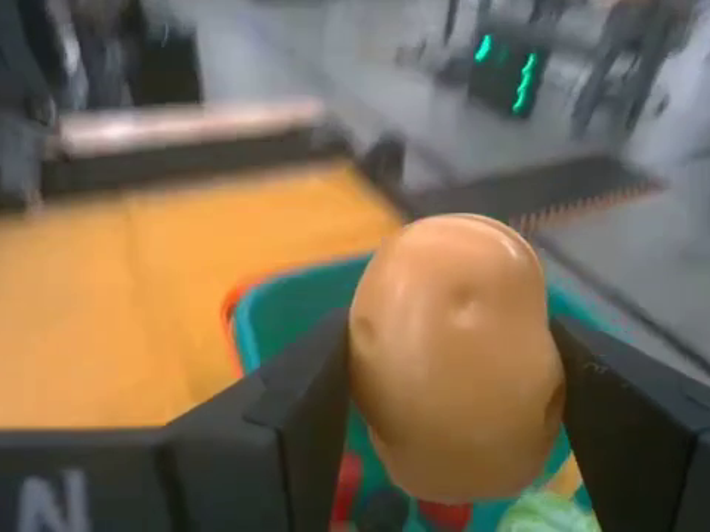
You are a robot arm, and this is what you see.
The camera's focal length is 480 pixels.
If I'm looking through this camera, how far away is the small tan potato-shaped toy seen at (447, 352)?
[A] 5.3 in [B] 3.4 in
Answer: [B]
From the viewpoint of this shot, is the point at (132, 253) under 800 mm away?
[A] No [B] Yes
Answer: [B]
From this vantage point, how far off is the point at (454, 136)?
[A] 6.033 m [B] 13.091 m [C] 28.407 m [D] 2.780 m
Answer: [D]
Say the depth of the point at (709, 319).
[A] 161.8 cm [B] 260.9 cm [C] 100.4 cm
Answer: [A]
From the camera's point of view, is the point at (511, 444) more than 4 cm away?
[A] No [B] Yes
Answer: [B]
